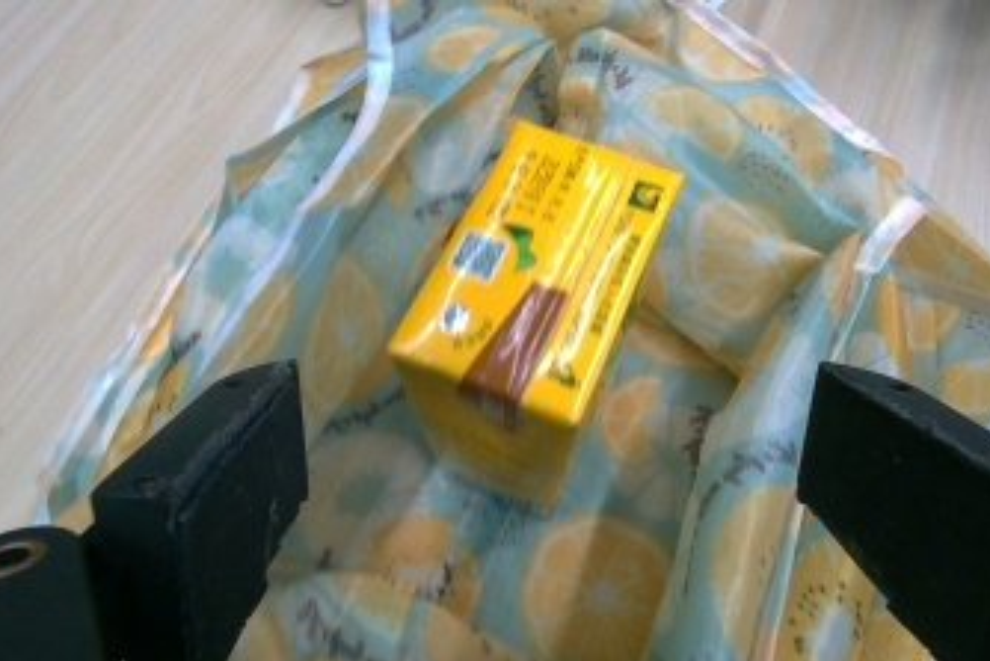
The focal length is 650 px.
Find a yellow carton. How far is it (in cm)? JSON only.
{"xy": [508, 333], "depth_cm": 12.5}
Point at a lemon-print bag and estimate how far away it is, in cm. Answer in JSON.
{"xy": [496, 626], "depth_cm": 19.9}
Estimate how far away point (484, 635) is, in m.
0.193
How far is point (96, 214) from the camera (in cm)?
27.5
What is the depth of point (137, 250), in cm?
26.7
